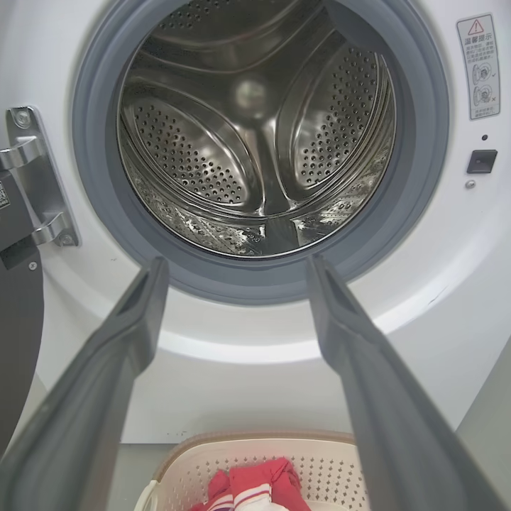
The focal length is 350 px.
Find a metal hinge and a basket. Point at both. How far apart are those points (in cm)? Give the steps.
Metal hinge: pixel (27, 162), depth ≈ 30.4 cm
Basket: pixel (320, 451), depth ≈ 45.2 cm
Gap across the image ≈ 45.3 cm
Depth gap = 45.2 - 30.4 = 14.8 cm
Straight-line distance = √(gap across the image² + depth gap²) = √(45.3² + 14.8²) = 47.7 cm
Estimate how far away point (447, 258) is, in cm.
37.5
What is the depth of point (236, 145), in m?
0.714
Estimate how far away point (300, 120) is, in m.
0.697
